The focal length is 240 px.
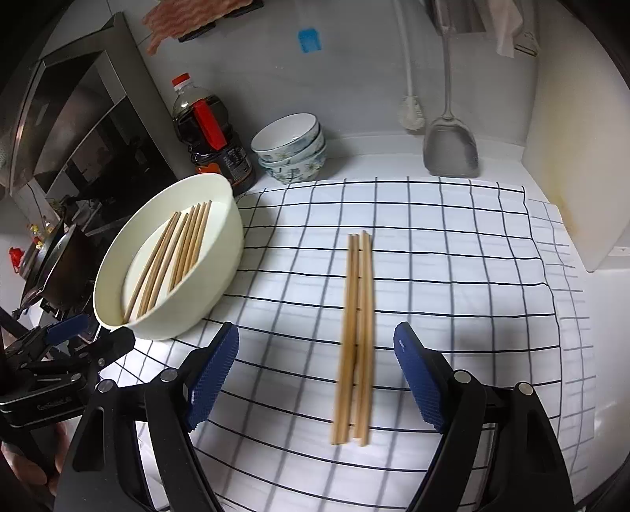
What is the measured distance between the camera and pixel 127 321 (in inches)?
11.19

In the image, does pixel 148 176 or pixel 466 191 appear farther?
pixel 148 176

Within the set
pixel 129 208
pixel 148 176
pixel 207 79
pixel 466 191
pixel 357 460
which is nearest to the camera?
pixel 357 460

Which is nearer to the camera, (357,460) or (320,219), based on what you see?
(357,460)

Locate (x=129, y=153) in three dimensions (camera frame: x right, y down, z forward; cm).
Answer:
(-41.4, -25.6, 37.2)

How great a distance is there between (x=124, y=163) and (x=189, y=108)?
26.9 centimetres

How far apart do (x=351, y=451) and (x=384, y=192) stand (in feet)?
1.029

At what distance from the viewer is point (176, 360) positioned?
0.257m

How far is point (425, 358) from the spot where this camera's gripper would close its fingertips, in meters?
0.062

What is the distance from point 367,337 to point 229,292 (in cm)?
18.2

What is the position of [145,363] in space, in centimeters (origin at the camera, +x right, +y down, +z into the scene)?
(-24.0, 13.3, 26.1)

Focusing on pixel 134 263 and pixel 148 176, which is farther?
pixel 148 176

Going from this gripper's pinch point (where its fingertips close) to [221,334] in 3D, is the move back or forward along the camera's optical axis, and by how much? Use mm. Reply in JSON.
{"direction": "back", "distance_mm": 29}

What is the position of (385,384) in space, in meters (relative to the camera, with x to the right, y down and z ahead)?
(0.063, 0.106, 0.198)

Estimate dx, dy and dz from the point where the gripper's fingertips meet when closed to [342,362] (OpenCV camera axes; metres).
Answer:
(0.023, 0.052, 0.088)

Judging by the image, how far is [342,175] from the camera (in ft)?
1.300

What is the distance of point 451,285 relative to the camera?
0.775 ft

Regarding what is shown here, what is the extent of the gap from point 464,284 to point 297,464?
0.249 meters

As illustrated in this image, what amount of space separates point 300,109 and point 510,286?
0.427m

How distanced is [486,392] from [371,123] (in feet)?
1.431

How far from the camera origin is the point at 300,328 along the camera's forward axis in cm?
25.2

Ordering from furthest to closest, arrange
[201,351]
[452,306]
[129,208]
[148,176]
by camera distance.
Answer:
[129,208] → [148,176] → [452,306] → [201,351]

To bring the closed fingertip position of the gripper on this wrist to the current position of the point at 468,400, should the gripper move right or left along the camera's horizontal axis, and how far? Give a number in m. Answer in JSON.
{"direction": "right", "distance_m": 0.047}

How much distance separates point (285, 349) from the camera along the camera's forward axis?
0.791ft

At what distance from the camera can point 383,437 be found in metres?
0.169

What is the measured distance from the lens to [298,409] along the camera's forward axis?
201 mm

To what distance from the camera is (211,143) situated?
0.347 m
